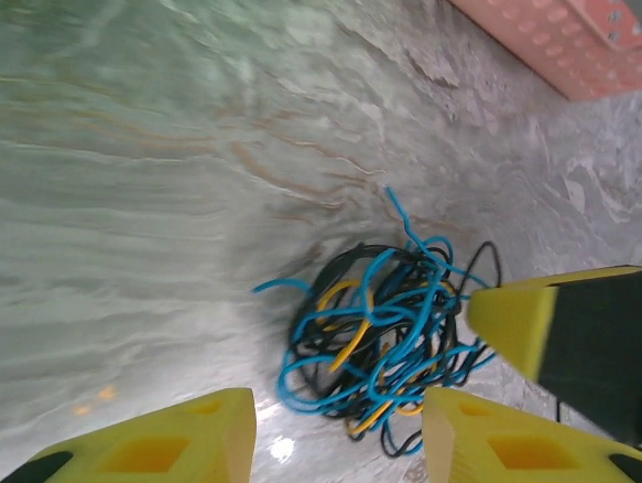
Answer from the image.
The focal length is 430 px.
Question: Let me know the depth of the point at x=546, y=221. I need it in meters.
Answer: I'd say 0.277 meters.

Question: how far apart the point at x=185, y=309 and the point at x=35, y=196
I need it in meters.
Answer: About 0.052 meters, straight-line.

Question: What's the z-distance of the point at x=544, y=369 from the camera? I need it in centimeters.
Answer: Depth: 14.6 centimeters.

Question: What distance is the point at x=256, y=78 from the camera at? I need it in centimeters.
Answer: It's roughly 15.6 centimeters from the lens.

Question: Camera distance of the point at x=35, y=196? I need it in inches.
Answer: I'd say 4.6 inches.

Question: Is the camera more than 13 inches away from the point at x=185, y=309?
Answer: no

